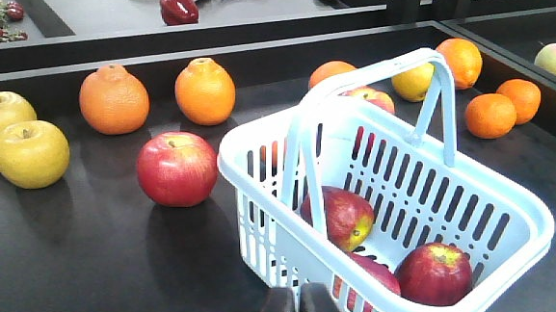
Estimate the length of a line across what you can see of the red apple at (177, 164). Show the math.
Actual span ~ 9.1 cm
Opposite edges: (177, 132), (177, 206)
Span in the image = 206 - 132 = 74 px
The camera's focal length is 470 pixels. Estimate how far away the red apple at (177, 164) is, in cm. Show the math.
Distance from the camera = focal length * actual span / span in the image = 470 * 9.1 / 74 = 57.8 cm
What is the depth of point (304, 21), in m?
0.965
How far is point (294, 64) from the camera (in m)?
0.882
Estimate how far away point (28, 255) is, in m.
0.516
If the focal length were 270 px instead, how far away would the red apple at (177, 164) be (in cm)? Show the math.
Distance from the camera = focal length * actual span / span in the image = 270 * 9.1 / 74 = 33.2 cm
